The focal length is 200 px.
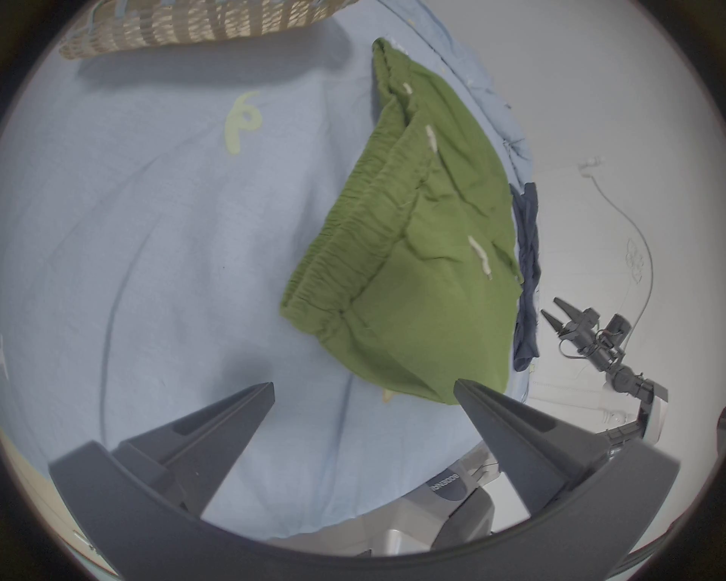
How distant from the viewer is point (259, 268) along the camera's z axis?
92 mm

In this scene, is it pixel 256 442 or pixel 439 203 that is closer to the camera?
pixel 256 442

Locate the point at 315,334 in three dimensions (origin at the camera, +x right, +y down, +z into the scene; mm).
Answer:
(-26, 24, 105)

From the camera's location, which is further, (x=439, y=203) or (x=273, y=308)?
(x=439, y=203)

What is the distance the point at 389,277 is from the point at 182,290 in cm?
10.4

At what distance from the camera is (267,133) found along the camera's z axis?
0.296 feet

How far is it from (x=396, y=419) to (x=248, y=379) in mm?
132

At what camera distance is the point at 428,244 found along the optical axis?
0.109 m

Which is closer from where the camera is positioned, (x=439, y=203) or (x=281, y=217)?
(x=281, y=217)

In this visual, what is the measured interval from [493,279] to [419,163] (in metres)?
0.253

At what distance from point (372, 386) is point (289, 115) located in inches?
7.83

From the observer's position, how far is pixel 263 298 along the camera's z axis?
0.094 metres

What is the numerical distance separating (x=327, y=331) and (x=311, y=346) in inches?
0.61

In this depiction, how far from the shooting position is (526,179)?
25.77 inches

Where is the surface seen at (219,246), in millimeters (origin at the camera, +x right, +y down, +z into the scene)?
(-69, -21, 80)

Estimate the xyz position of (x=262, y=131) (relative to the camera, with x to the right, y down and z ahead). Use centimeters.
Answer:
(-6.0, -9.5, 8.8)

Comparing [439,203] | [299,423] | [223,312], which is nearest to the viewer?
[223,312]

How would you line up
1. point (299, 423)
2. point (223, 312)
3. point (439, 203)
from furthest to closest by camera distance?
point (439, 203) → point (299, 423) → point (223, 312)

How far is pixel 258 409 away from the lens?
72mm

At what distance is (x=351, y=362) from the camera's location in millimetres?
114

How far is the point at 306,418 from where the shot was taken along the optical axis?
0.344 feet

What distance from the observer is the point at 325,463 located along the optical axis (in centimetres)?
11.0
